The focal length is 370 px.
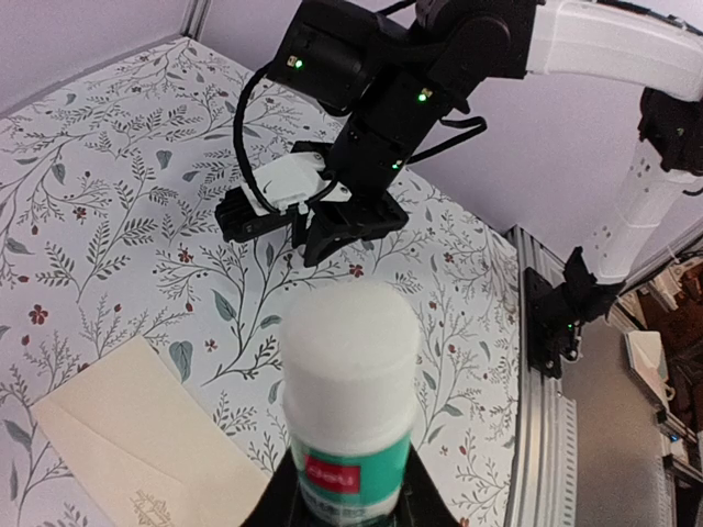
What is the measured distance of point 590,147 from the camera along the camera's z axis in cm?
53.8

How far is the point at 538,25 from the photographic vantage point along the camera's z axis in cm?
17.9

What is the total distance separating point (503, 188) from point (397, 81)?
0.489m

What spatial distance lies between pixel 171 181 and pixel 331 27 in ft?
0.798

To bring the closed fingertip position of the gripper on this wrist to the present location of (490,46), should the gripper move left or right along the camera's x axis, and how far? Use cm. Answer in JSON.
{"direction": "right", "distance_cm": 8.2}

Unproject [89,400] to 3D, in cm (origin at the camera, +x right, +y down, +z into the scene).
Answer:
(-18.5, 10.1, 21.0)

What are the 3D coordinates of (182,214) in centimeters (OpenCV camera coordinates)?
(-16.2, -4.3, 34.1)

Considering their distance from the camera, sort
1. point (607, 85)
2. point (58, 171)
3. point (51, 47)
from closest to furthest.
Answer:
point (58, 171), point (51, 47), point (607, 85)

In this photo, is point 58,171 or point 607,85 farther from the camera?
point 607,85

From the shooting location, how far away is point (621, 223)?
0.349 metres

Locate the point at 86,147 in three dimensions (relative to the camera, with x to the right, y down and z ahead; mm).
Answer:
(-282, -119, 323)

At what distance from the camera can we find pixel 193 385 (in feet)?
0.847

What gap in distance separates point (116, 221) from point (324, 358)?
1.114 feet

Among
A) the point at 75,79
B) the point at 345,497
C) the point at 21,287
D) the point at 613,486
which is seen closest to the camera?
the point at 345,497

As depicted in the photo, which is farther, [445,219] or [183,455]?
[445,219]

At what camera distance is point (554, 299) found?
0.496 meters

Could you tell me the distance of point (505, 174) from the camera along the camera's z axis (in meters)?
0.625

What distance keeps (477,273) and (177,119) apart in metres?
0.457

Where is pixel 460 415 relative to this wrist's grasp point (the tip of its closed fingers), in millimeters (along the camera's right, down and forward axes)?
(118, 114, 267)

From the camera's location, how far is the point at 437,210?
0.565m

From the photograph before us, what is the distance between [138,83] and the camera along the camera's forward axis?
0.415 meters

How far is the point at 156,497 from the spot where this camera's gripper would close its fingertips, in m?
0.201

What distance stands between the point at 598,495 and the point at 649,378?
40.7 centimetres

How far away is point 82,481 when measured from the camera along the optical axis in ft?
0.579

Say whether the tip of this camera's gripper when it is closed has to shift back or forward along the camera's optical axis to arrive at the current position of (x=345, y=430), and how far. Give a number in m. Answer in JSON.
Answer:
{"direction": "back", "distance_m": 0.052}

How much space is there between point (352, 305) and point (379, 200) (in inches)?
10.24

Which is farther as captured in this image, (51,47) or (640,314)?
(640,314)
